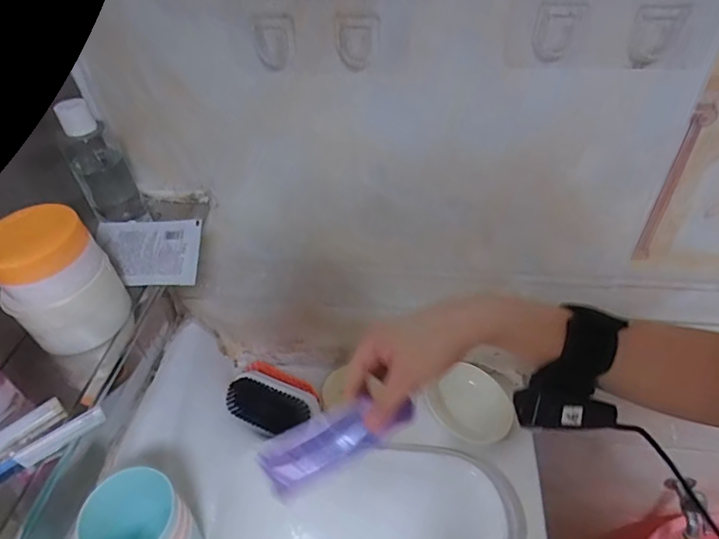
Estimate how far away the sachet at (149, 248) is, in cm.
45.7
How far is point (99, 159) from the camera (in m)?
0.44
